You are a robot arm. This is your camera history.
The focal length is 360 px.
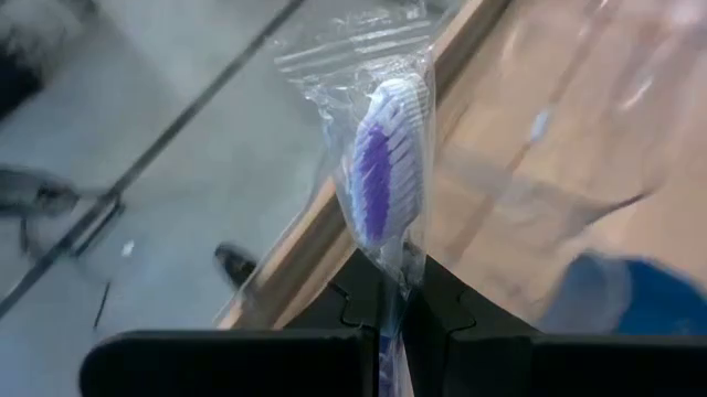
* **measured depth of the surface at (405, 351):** 3.3 inches.
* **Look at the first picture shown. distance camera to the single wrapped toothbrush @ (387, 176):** 3.4 inches.
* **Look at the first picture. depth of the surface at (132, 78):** 81.3 inches.
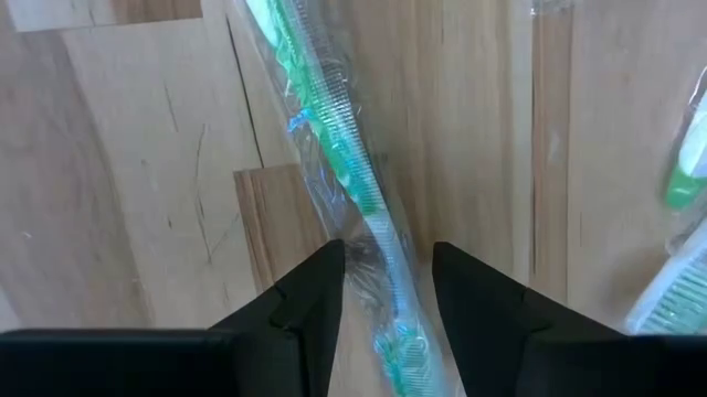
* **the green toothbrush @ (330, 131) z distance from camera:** 3.8 inches.
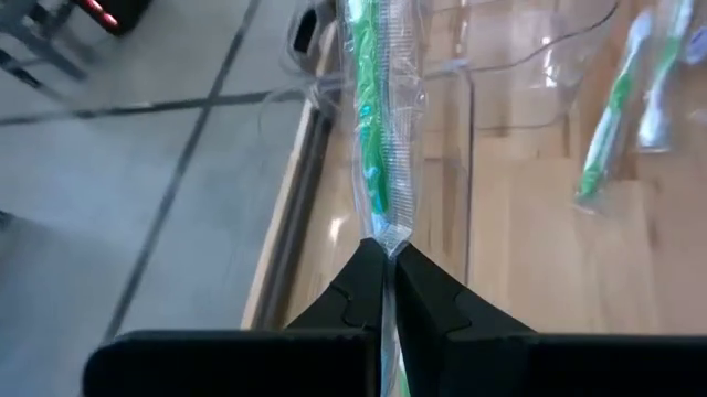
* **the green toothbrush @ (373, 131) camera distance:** 4.1 inches.
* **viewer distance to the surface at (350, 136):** 15.4 inches.
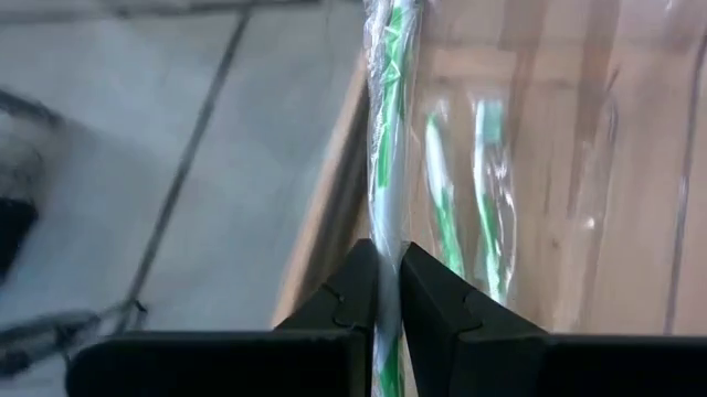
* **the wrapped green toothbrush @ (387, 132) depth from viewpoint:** 4.1 inches.
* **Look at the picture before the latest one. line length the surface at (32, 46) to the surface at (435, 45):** 143.2 inches.
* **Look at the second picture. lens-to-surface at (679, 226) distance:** 4.4 inches.
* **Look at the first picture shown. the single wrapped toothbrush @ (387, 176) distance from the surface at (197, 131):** 74.1 inches.
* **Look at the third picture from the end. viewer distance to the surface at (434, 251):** 4.0 inches.
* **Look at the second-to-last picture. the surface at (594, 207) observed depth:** 10.8 inches.
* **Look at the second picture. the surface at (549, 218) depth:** 4.3 inches.
